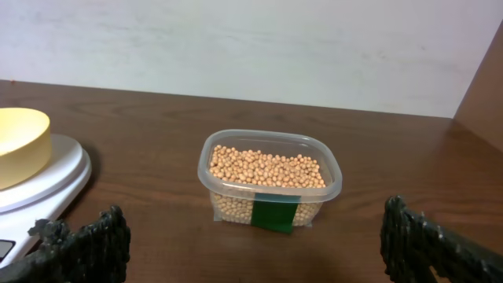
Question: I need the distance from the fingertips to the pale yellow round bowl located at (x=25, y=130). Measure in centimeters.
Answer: 35.5cm.

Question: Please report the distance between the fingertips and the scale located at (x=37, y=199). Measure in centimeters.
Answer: 27.9cm.

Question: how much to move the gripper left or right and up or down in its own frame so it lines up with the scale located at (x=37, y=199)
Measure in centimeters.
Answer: 22.2cm to the left, then 9.4cm down.

